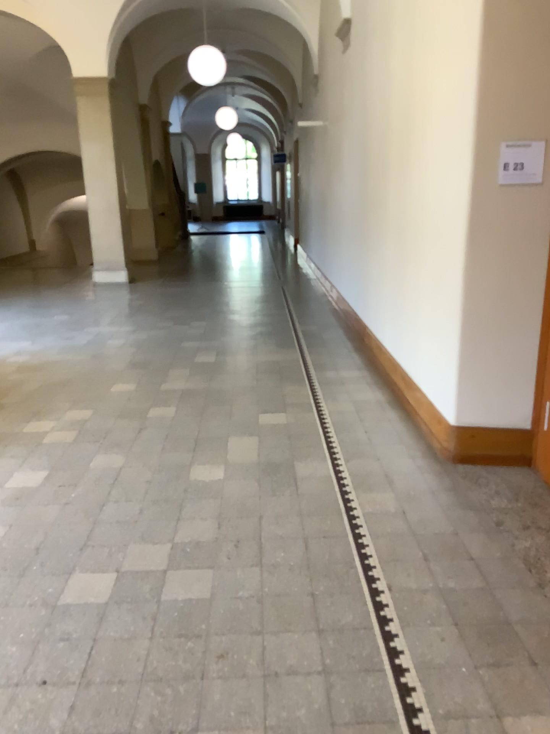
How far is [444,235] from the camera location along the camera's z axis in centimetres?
343

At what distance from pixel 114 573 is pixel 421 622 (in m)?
1.24

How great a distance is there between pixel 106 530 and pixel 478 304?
224 cm

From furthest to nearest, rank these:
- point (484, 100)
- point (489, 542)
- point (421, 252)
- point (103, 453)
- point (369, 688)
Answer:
point (421, 252) → point (103, 453) → point (484, 100) → point (489, 542) → point (369, 688)

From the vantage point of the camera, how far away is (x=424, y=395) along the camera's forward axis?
402cm

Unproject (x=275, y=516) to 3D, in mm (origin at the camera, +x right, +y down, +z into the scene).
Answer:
(6, 768, 2957)

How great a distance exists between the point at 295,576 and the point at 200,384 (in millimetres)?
2607

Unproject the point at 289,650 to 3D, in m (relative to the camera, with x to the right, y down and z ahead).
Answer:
(0.05, 1.01, 2.08)

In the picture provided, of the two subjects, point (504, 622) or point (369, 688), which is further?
point (504, 622)

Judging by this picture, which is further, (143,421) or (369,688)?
(143,421)

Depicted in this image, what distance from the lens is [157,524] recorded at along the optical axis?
9.48 feet

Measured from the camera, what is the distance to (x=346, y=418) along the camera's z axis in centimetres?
415

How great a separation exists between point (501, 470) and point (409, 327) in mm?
1305

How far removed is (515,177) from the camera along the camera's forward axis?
10.1 ft

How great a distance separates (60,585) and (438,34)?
357 centimetres

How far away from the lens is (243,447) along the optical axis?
12.3ft

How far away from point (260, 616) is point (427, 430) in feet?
6.31

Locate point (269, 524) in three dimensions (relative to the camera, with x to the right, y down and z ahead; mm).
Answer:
(-22, 789, 2879)

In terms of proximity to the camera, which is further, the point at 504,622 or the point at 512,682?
the point at 504,622

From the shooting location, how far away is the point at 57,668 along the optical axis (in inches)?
79.6

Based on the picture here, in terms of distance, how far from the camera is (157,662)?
6.72 ft

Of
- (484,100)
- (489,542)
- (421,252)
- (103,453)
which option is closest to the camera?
(489,542)

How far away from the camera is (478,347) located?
333 centimetres
